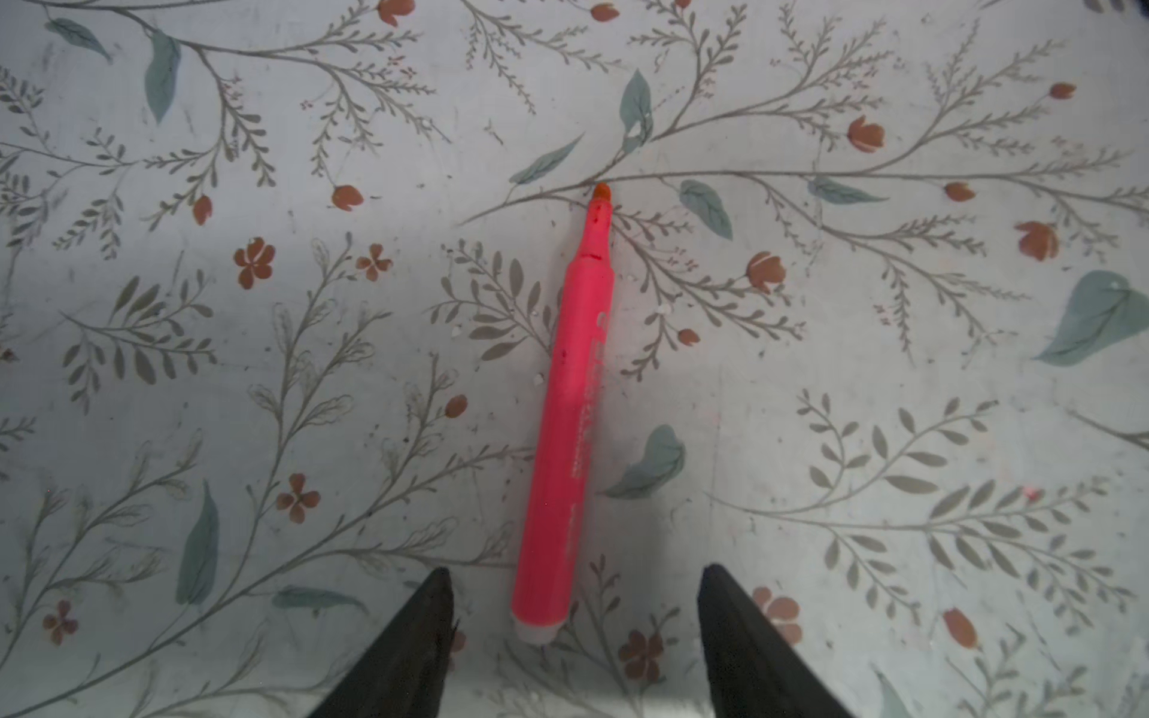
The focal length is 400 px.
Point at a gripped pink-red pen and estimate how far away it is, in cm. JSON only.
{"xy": [548, 554], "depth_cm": 10.6}
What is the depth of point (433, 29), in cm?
15.1
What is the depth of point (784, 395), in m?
0.119
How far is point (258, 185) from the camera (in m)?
0.149
